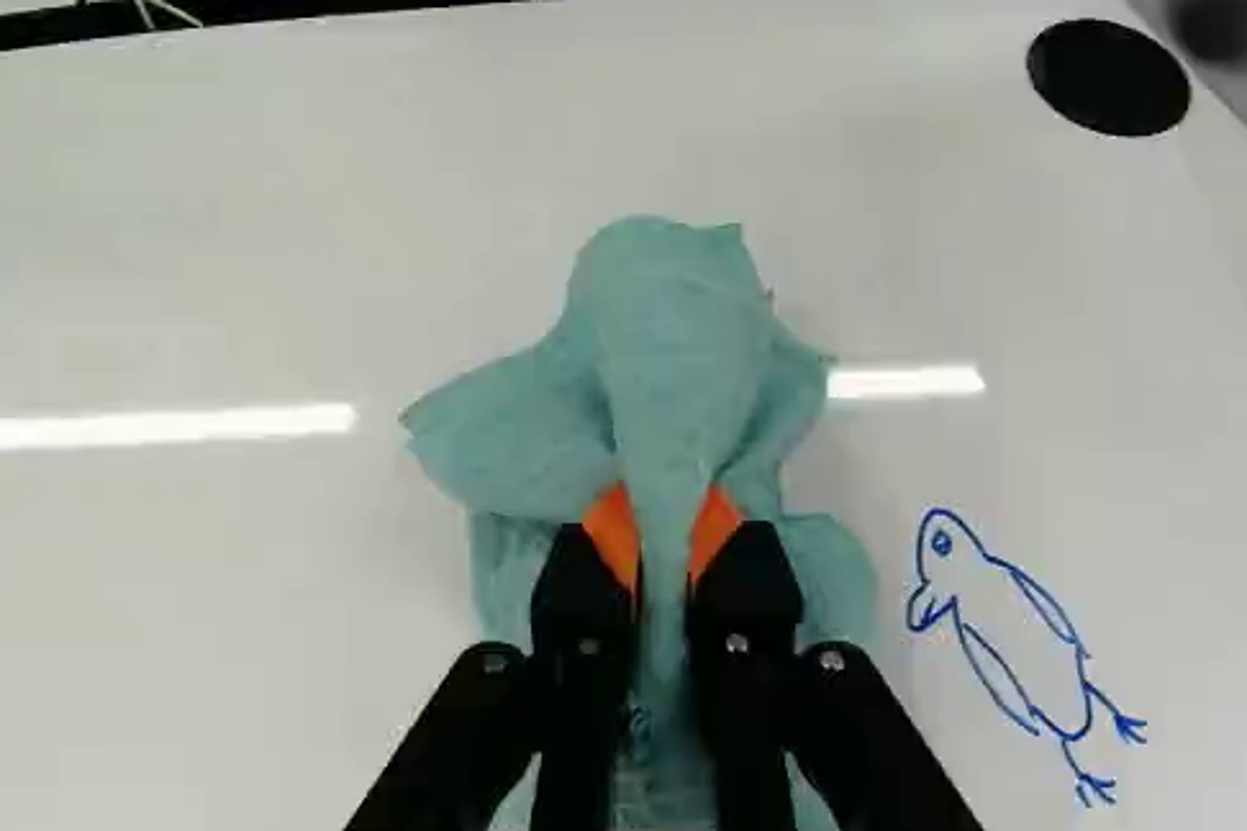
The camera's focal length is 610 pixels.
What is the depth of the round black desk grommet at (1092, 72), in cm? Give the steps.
Physical span: about 9.2 cm
Opposite edges: (1027, 51), (1190, 105)
Span in pixels = sqrt((1190 - 1027)^2 + (105 - 51)^2) = 172 px
Depth = focal length * physical span / span in pixels = 610 * 9.2 / 172 = 32.6 cm
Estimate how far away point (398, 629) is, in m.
0.24
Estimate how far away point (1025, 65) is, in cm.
34.7
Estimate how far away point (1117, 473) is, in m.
0.26
